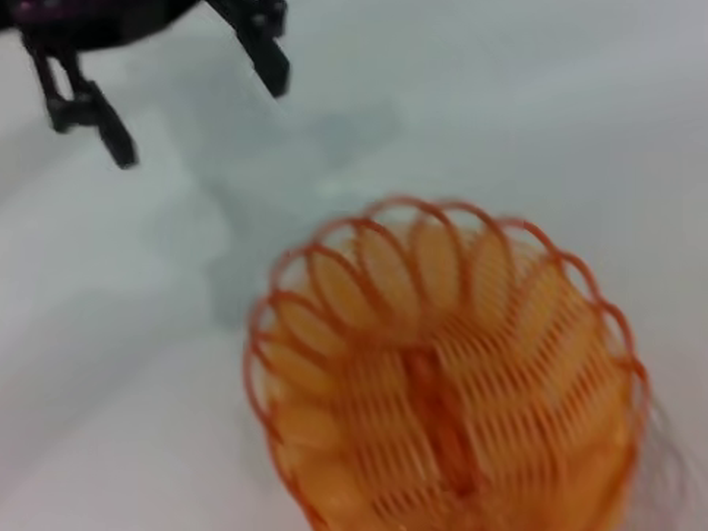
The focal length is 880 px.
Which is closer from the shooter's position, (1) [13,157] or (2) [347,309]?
(2) [347,309]

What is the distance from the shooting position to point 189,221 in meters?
0.507

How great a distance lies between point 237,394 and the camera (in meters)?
0.407

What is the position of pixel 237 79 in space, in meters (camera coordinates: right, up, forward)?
(-0.082, 0.131, 0.618)

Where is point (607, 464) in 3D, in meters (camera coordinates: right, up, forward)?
(0.087, -0.068, 0.310)

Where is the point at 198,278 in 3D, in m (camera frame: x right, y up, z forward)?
(-0.083, -0.007, 0.469)

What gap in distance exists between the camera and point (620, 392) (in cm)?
32.7

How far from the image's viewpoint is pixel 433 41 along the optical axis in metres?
0.620

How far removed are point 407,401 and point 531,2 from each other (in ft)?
1.281

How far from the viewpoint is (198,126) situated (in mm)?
581

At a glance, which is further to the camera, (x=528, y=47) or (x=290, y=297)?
(x=528, y=47)

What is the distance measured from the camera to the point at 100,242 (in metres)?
0.505

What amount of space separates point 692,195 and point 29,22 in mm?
330

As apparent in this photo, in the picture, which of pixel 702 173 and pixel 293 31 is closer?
pixel 702 173

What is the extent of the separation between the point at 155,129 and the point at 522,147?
24.1cm

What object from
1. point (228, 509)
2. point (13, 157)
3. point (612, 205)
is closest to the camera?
point (228, 509)

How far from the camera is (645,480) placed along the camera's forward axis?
0.347m

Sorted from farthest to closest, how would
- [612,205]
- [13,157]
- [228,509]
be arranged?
1. [13,157]
2. [612,205]
3. [228,509]

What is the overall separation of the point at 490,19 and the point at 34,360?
0.389 meters

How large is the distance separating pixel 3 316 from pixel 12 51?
31.5cm

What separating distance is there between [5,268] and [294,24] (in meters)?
0.292

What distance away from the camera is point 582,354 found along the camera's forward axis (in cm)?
34.8

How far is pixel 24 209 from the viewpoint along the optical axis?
0.538 meters
